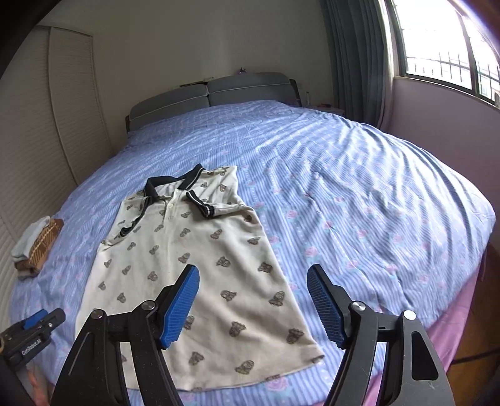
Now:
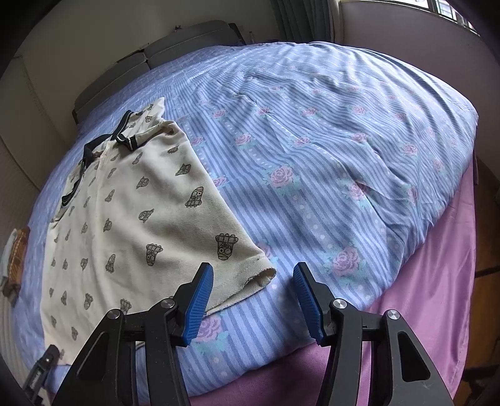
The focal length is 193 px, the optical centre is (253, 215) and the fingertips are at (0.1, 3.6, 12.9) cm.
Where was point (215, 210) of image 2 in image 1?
[292, 313]
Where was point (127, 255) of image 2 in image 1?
[210, 323]
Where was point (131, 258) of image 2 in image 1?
[214, 327]
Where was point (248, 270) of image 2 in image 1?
[309, 354]
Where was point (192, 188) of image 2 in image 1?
[274, 289]
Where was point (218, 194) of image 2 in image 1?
[295, 301]
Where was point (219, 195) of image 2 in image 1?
[295, 302]
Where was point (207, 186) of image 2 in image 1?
[287, 293]
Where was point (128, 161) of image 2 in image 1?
[205, 231]
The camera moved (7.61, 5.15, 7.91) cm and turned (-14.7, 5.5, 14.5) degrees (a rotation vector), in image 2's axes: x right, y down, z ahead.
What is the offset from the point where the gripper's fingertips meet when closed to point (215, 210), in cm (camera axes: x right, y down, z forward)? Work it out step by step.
In image 1: (292, 313)
Lens distortion: too large to triangulate
Estimated depth ≈ 15.0 cm
Right of the camera = (x − centre x) × depth ÷ focal length = (215 − 253) × 15.0 ÷ 193 = -3.0 cm
Down from the camera = (y − centre y) × depth ÷ focal length = (210 − 215) × 15.0 ÷ 193 = -0.4 cm
Offset = (right, down, depth) − fingertips = (-3.0, -0.4, 15.0) − (0.1, 3.6, 12.9) = (-3.1, -4.0, 2.1) cm
If I closed now, would that point be between the fingertips? no
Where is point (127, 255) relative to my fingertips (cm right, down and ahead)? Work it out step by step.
In image 1: (210, 323)
Lens distortion: too large to triangulate
Estimated depth ≈ 15.9 cm
Right of the camera ≈ -12.4 cm
Down from the camera ≈ 4.0 cm
Offset = (right, down, depth) − fingertips = (-12.4, 4.0, 15.9) − (0.1, 3.6, 12.9) = (-12.5, 0.4, 3.0) cm
If I closed now, would that point be between the fingertips? no
